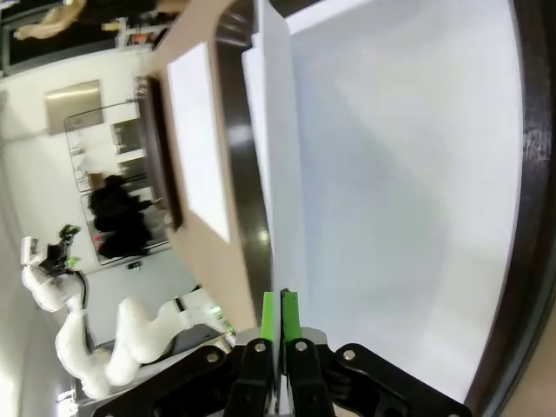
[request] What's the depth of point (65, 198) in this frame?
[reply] 3621 millimetres
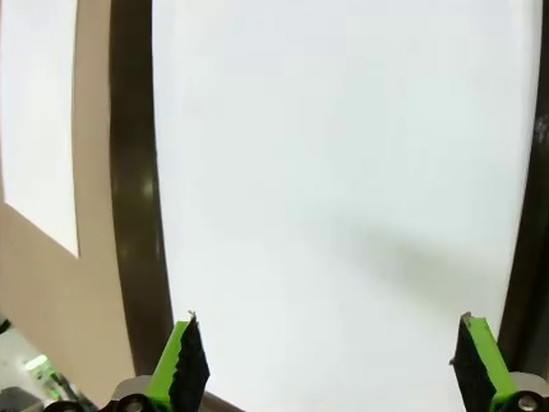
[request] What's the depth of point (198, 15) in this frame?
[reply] 262 millimetres
